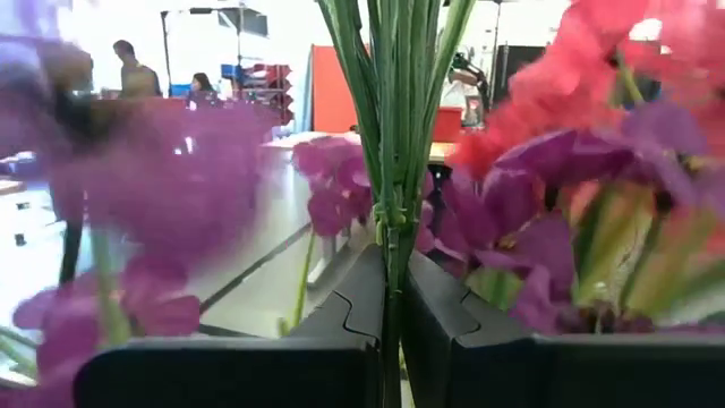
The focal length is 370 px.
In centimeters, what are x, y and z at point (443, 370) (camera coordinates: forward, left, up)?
(6.6, -1.5, -3.0)

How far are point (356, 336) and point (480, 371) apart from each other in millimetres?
19

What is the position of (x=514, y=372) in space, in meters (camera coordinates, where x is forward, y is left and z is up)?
(0.043, -0.018, -0.020)

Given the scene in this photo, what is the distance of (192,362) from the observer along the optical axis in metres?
0.033

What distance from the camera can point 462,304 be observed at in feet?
0.227

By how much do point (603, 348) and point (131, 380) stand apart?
44 mm

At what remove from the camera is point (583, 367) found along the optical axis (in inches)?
1.36

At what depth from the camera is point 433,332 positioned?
7.0cm

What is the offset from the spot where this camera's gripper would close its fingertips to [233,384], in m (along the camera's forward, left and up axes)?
(-0.075, 0.022, 0.001)

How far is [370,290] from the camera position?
0.075 meters

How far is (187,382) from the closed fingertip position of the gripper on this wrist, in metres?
0.080

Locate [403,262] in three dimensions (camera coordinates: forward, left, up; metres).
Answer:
(0.092, -0.011, -0.015)

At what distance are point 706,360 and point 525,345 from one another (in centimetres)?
1.6

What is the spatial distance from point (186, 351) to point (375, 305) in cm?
4.1

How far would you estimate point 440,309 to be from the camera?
6.9cm

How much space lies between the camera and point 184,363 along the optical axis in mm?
33

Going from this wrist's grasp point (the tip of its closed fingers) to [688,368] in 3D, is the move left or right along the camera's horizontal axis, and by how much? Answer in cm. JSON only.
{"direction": "right", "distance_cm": 2.1}

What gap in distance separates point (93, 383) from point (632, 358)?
1.99 inches

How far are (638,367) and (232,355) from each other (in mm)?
38

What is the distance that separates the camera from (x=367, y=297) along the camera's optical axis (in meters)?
0.072

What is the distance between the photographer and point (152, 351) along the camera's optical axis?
3.3 cm
